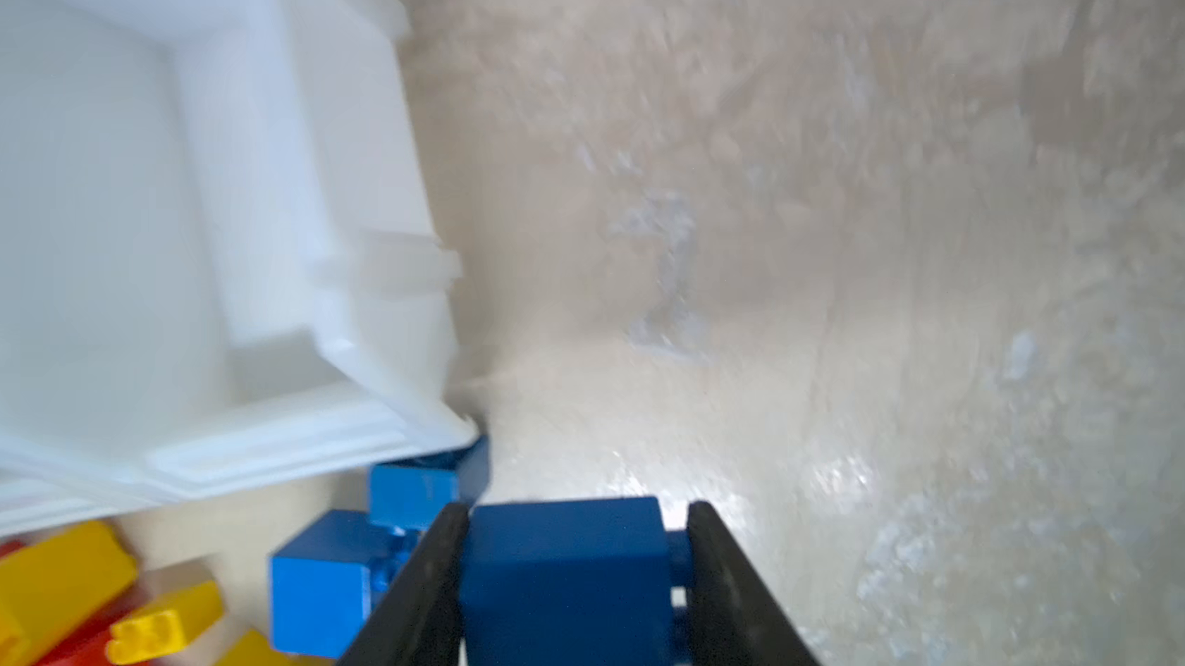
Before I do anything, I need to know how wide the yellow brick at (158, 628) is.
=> 2.2 centimetres
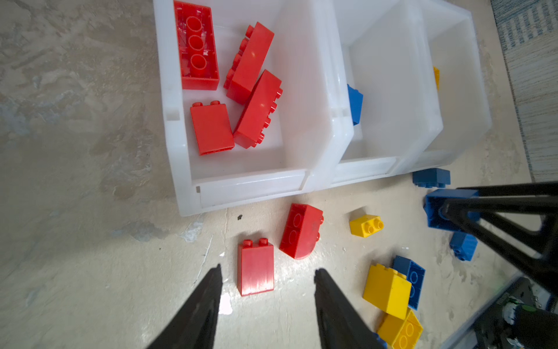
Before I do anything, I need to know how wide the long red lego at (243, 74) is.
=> 2.5 centimetres
